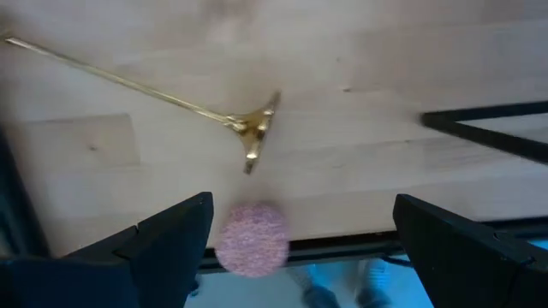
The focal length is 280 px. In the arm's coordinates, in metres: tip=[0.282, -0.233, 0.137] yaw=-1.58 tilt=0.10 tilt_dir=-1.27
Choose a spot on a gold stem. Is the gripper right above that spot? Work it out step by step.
Gold stem: pixel (14, 41)
Where the gripper would land: (272, 127)
Error right in the picture ≈ -0.202 m
Error up in the picture ≈ 0.071 m
Picture right, in the arm's axes = (cos(yaw), sin(yaw)) = (cos(-1.58), sin(-1.58)) = (-0.009, -1.000)
Picture up, in the arm's axes = (-sin(yaw), cos(yaw)) = (1.000, -0.009)
Move = error right * picture right + error up * picture up = -0.202 * (-0.009, -1.000) + 0.071 * (1.000, -0.009) = (0.073, 0.201) m
Target = tip + move = (0.282, -0.233) + (0.073, 0.201) = (0.355, -0.032) m
Distance to move = sqrt(0.073^2 + 0.201^2) = 0.214 m
Lined up (within 0.02 m)? 0.214 >= 0.02, so no
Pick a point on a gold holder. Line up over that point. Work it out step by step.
Gold holder: pixel (252, 137)
Where the gripper would land: (272, 127)
Error right in the picture ≈ -0.019 m
Error up in the picture ≈ 0.005 m (measured in the arm's xy plane; from this camera angle, the point appears below the landing spot)
Picture right, in the arm's axes = (cos(yaw), sin(yaw)) = (cos(-1.58), sin(-1.58)) = (-0.009, -1.000)
Picture up, in the arm's axes = (-sin(yaw), cos(yaw)) = (1.000, -0.009)
Move = error right * picture right + error up * picture up = -0.019 * (-0.009, -1.000) + 0.005 * (1.000, -0.009) = (0.005, 0.019) m
Target = tip + move = (0.282, -0.233) + (0.005, 0.019) = (0.287, -0.214) m
Distance to move = sqrt(0.005^2 + 0.019^2) = 0.01965 m
Already lined up (within 0.02 m)? 0.01965 < 0.02, so yes
